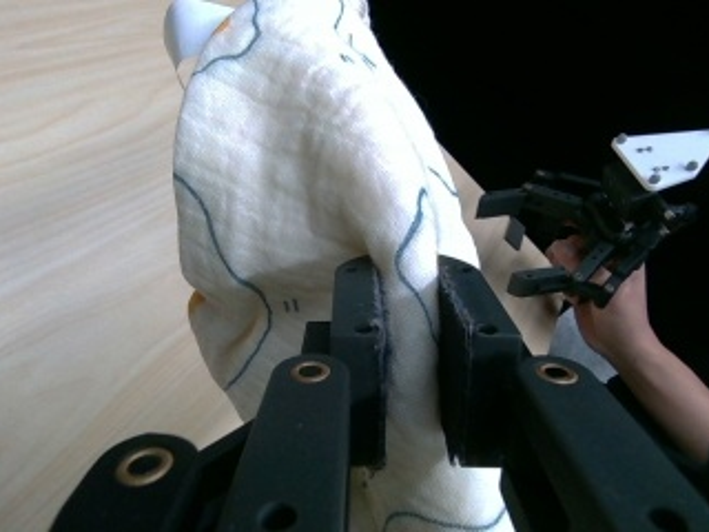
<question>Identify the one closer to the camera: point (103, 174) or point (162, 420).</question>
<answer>point (162, 420)</answer>
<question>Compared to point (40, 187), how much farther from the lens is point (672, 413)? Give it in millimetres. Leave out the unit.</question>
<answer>158</answer>
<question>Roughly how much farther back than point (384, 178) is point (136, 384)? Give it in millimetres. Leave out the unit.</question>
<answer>149</answer>
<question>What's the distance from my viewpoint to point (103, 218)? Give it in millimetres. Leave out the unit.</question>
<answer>267</answer>
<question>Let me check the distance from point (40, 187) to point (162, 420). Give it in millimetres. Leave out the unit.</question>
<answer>139</answer>
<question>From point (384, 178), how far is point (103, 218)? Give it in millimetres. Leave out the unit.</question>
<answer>232</answer>
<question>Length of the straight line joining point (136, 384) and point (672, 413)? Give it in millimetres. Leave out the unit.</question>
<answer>430</answer>
